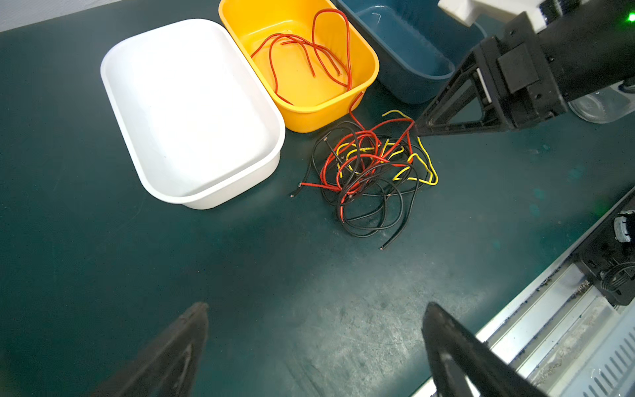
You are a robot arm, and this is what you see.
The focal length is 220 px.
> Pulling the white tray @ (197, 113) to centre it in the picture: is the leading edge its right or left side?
right
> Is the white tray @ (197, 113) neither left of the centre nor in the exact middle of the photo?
no
